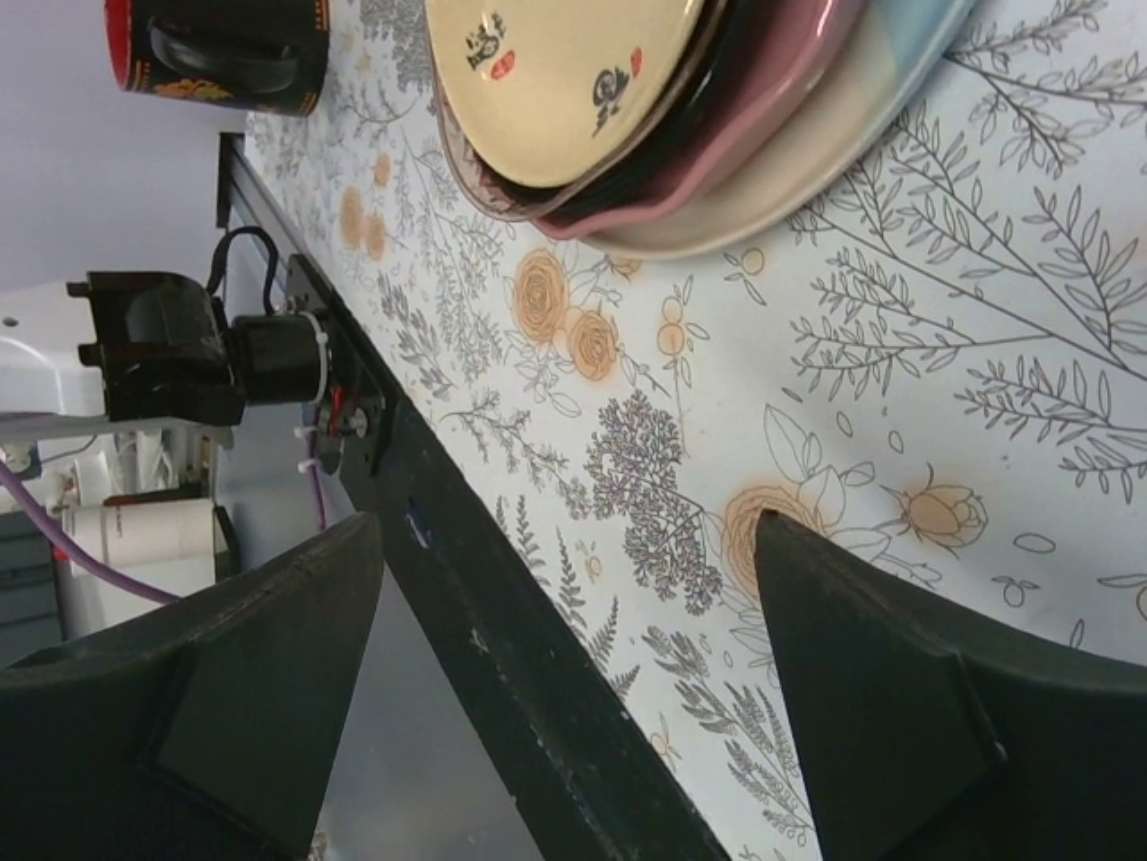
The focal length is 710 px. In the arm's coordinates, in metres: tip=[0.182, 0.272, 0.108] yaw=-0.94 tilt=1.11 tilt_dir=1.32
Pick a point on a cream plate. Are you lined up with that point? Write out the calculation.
Cream plate: at (551, 81)
Going straight down, the gripper lands at: (819, 483)
Error right in the picture ≈ -0.077 m
Error up in the picture ≈ 0.125 m
Picture right, in the arm's axes = (cos(yaw), sin(yaw)) = (cos(-0.94), sin(-0.94)) = (0.590, -0.808)
Picture up, in the arm's axes = (-sin(yaw), cos(yaw)) = (0.808, 0.590)
Move = error right * picture right + error up * picture up = -0.077 * (0.590, -0.808) + 0.125 * (0.808, 0.590) = (0.056, 0.136) m
New position = tip + move = (0.182, 0.272) + (0.056, 0.136) = (0.238, 0.408) m
Distance to move = sqrt(0.056^2 + 0.136^2) = 0.147 m
Lined up (within 0.02 m)? 0.147 >= 0.02, so no
